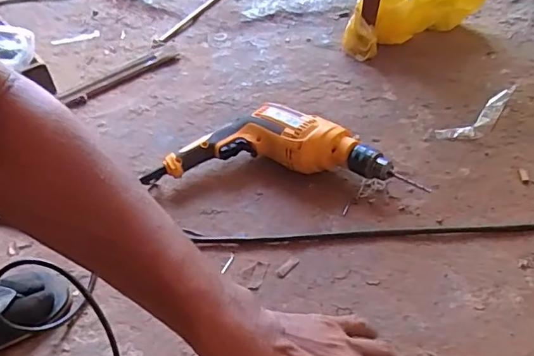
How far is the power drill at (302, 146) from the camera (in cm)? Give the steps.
Opposite edges: (142, 183), (428, 188)
True size ≈ 42.7 cm
Apparent size = √((428 − 142)² + (188 − 183)²) = 286 px
Focal length ≈ 500 px
Distance from the camera = focal length × true size / apparent size = 500 × 42.7 / 286 = 74.7 cm
